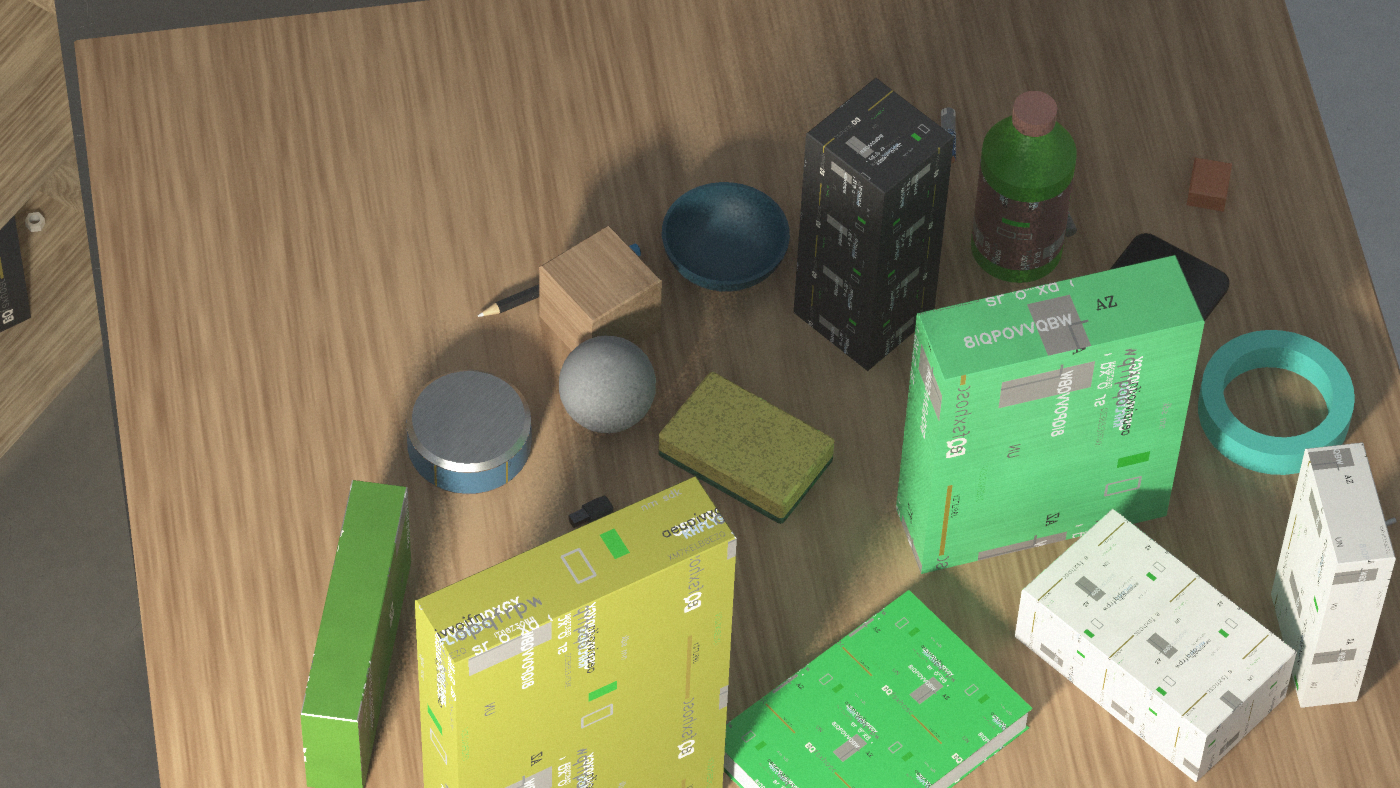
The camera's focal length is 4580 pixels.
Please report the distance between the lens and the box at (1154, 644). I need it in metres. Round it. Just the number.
3.0
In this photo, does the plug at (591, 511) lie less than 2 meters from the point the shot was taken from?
no
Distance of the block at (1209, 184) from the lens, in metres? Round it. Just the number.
3.3
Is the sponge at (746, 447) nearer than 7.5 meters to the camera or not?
yes
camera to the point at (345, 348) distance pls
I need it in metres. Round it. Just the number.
3.2
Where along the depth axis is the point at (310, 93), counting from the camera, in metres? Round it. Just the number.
3.3
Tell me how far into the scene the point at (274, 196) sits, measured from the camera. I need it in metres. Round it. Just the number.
3.3
